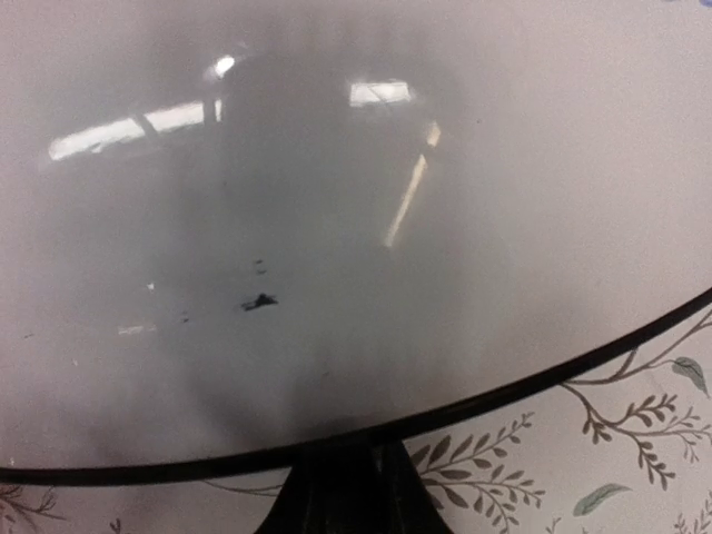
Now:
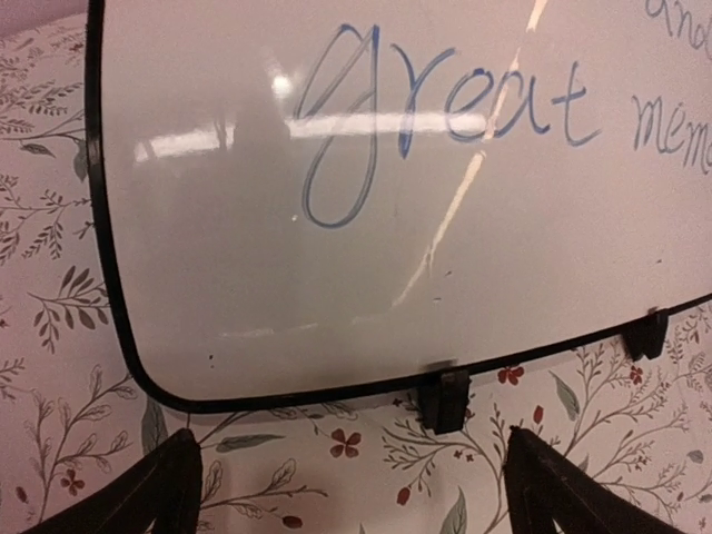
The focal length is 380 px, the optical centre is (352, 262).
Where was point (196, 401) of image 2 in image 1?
moved
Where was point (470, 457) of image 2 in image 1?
out of view
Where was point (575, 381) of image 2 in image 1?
out of view
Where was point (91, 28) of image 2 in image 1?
moved
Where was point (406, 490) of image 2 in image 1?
out of view
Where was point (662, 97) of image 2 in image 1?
out of view
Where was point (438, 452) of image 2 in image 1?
out of view
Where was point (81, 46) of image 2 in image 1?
out of view
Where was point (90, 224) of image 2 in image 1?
out of view
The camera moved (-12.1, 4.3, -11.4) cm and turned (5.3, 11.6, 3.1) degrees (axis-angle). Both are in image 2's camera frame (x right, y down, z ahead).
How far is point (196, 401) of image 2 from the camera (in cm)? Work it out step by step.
Same point in image 1: it moved, so can't triangulate
Depth by eye ~ 12.6 cm
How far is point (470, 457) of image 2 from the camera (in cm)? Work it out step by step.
Same point in image 1: out of view, so can't triangulate
Depth by eye ~ 15.7 cm
